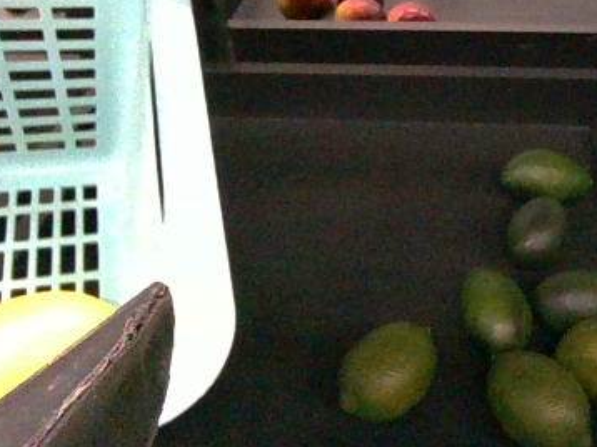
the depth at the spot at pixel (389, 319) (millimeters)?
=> 597
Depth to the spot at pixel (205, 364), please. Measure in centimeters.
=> 20.9
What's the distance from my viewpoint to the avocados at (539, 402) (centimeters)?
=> 46.9
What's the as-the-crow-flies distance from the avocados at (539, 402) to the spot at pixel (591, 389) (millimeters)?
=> 58
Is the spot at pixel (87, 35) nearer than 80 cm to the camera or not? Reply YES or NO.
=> YES
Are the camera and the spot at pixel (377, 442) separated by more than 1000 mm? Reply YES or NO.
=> NO
